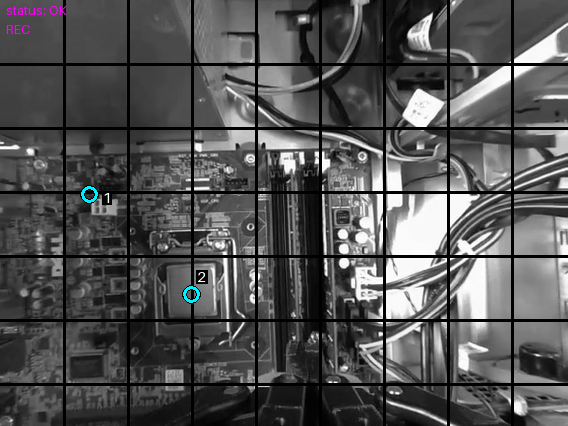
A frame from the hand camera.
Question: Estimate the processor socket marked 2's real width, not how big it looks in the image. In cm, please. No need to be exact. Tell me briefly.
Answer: Width-wise, the processor socket marked 2 comes in at 3 centimeters.

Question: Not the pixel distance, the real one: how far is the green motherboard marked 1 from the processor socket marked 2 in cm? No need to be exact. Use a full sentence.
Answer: As the crow flies, the green motherboard marked 1 to the processor socket marked 2 is 9 centimeters.

